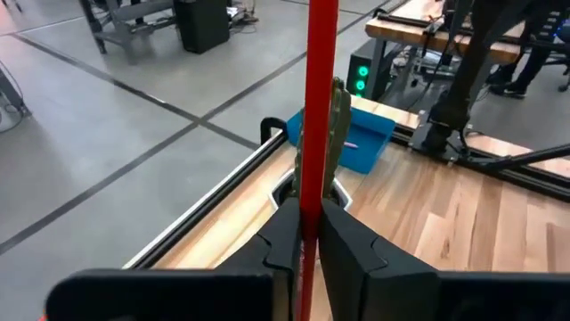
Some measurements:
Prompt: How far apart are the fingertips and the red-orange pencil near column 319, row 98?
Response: roughly 4.7 centimeters

